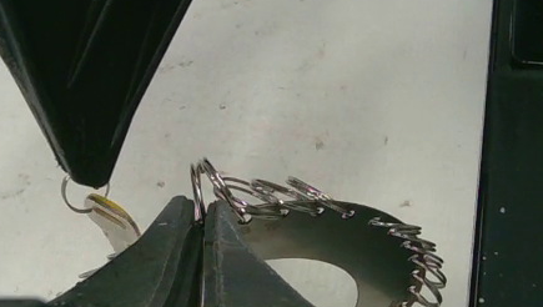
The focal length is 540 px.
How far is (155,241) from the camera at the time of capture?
4.18 inches

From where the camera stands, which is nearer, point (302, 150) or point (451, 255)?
point (451, 255)

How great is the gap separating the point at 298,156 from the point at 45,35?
0.741 feet

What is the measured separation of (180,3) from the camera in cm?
17.1

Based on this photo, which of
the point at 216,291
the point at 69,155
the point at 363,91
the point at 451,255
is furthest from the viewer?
the point at 363,91

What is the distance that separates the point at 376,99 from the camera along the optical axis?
38.4 cm

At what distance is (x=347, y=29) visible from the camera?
43.7 cm

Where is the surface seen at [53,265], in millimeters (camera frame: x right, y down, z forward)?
(-137, 70, 328)

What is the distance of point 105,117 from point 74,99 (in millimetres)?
13

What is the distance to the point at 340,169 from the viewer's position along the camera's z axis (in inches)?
13.70

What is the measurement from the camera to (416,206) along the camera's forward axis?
32.4cm

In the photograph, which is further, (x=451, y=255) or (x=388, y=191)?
(x=388, y=191)

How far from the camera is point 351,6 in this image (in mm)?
456

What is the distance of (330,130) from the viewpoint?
1.219 ft

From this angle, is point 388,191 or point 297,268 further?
point 388,191

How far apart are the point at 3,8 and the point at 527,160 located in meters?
0.30

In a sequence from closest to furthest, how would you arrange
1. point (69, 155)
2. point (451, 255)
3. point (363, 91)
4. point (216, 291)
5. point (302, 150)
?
point (216, 291), point (69, 155), point (451, 255), point (302, 150), point (363, 91)

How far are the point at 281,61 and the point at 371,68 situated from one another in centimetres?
6.8

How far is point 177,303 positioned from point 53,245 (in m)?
0.28

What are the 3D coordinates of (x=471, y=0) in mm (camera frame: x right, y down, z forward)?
(157, -121, 441)

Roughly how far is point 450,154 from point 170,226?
0.867 ft

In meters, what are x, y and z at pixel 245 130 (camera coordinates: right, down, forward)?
(-0.019, -0.016, 0.382)

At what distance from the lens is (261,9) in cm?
47.3
